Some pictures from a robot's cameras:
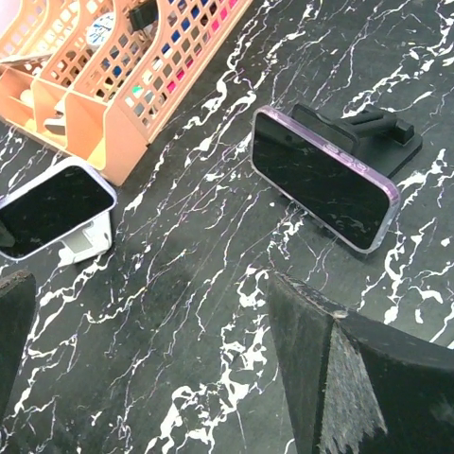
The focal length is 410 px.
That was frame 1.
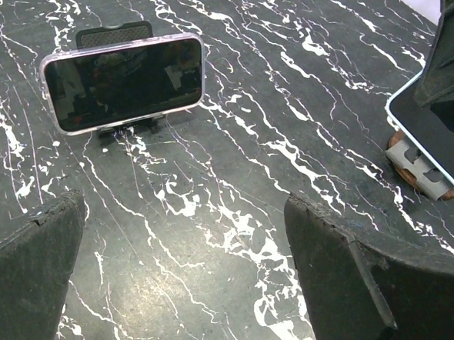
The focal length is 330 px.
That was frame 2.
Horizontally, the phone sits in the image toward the left.
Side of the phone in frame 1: right.
